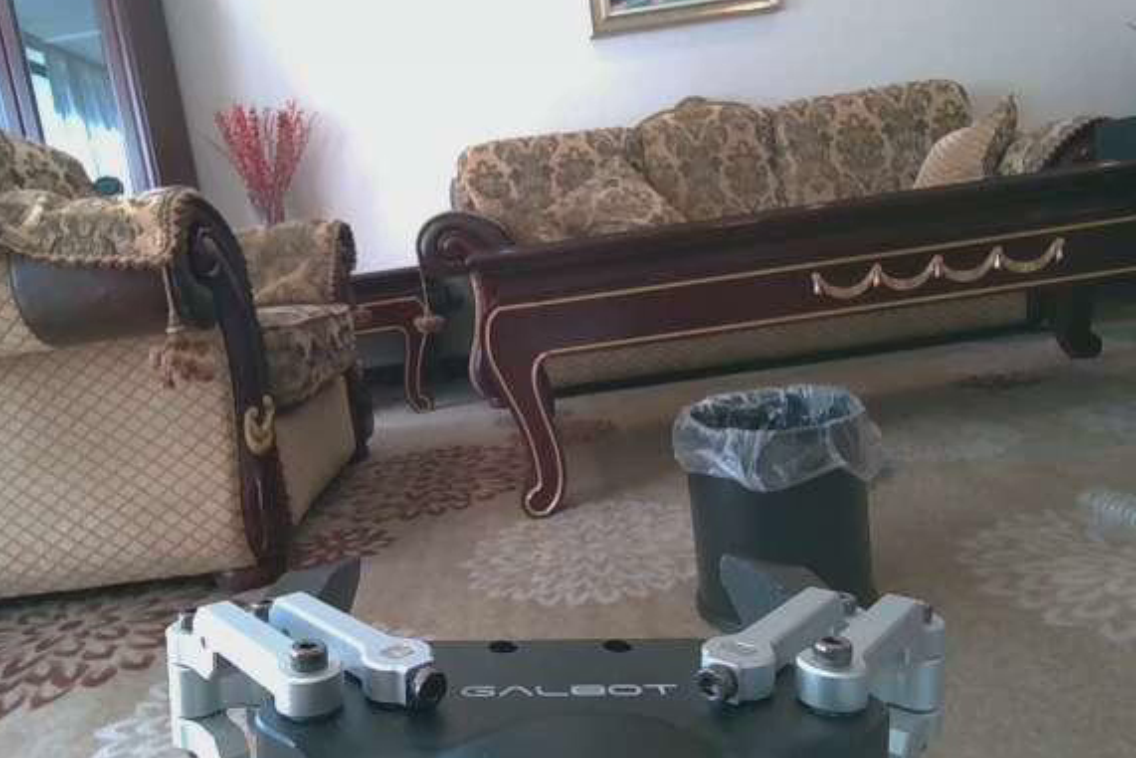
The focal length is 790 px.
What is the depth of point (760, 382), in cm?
239.0
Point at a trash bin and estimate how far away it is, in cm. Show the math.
Location: (780, 462)
Edge pixels: (693, 517), (866, 490)
Size in the image = sqrt((866 - 693)^2 + (517 - 490)^2) = 175 px
True size: about 20.4 cm
Distance from the camera = focal length * true size / size in the image = 790 * 20.4 / 175 = 92.1 cm
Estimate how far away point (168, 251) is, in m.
1.090
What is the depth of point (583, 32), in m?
3.330
